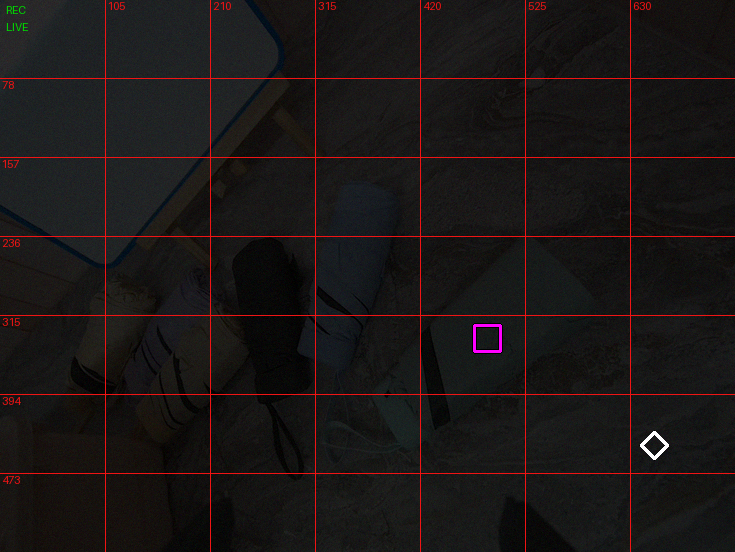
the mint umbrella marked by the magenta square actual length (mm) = 163
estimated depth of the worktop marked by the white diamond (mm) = 224
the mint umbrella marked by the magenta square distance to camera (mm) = 247
